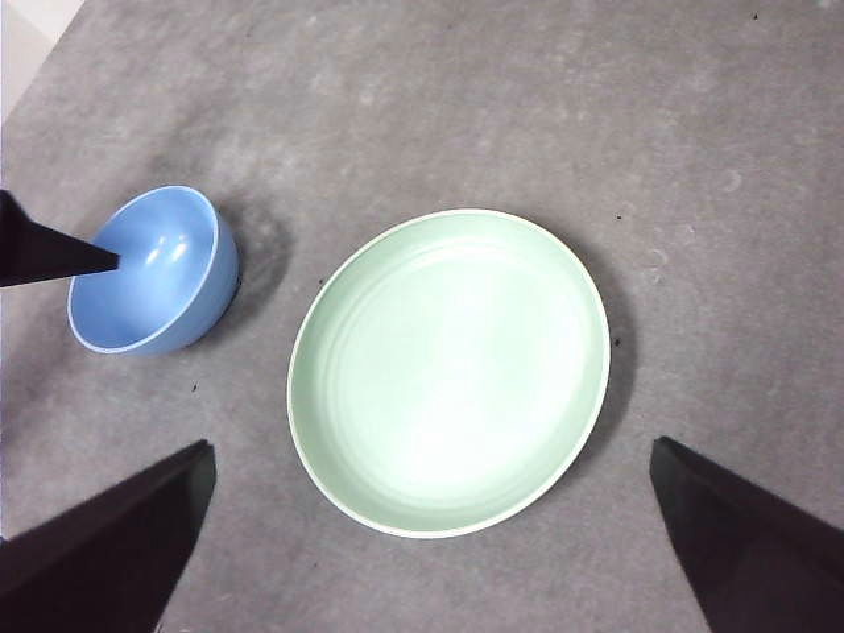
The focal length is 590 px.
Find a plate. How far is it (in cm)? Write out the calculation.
Location: (450, 371)
Edge pixels: (449, 211), (449, 537)
Span in pixels = 537 − 211 = 326 px
Real span ≈ 19.6 cm
Depth = focal length × real span ÷ span in pixels = 590 × 19.6 ÷ 326 = 35.5 cm
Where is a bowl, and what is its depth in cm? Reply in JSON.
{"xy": [144, 269], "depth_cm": 48.6}
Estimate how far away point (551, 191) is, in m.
0.391
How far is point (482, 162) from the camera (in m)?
0.422
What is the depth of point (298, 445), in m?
0.353
